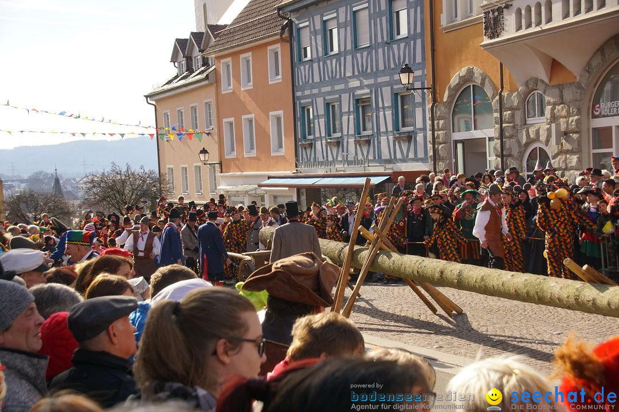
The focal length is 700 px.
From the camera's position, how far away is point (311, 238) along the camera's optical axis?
1002 cm

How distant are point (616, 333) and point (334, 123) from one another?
18356 millimetres

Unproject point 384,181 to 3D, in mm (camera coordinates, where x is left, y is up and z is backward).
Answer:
(-2473, 818, -22828)

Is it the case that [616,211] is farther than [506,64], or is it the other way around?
[506,64]

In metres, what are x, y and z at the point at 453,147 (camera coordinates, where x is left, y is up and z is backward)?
(-4.31, 1.76, -20.78)

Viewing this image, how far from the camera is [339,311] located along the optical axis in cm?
911

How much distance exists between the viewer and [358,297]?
1220 cm

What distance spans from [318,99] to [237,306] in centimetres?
2403

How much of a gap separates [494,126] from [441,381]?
13.2m

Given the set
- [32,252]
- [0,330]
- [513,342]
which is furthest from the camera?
[513,342]

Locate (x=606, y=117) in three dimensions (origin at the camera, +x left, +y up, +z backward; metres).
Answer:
(-6.72, 2.01, -15.75)

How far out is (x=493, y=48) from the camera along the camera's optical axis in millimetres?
17219

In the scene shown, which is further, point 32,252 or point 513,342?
point 513,342

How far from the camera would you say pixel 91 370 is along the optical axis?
3.23m

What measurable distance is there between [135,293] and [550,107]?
14.1m

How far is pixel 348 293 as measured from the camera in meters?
13.2

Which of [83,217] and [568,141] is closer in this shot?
[568,141]

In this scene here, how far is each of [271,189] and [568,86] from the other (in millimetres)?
15415

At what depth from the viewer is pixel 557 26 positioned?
15.1m

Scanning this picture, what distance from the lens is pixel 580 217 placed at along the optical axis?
11016 mm

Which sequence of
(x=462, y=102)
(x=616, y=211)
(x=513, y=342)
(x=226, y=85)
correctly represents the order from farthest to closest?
(x=226, y=85) → (x=462, y=102) → (x=616, y=211) → (x=513, y=342)

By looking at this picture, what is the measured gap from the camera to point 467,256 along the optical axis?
13.2 metres

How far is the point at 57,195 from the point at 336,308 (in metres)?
39.2
